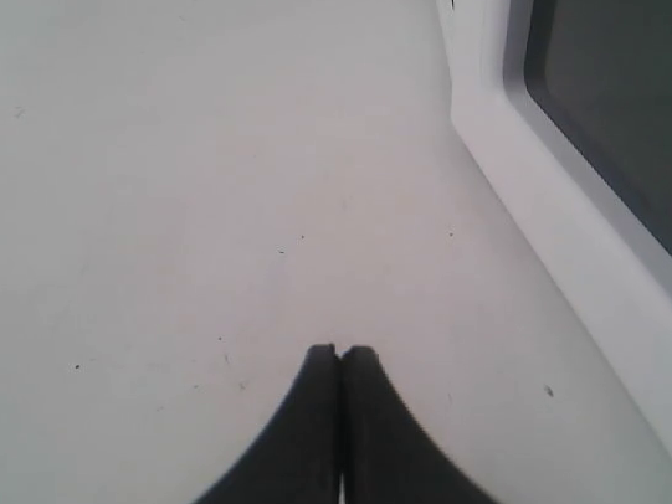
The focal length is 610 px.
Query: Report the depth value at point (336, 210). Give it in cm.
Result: 35.3 centimetres
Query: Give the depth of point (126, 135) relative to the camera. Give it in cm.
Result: 42.5 centimetres
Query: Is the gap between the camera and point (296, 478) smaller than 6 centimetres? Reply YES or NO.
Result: NO
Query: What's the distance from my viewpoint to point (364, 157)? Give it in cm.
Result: 38.8 centimetres
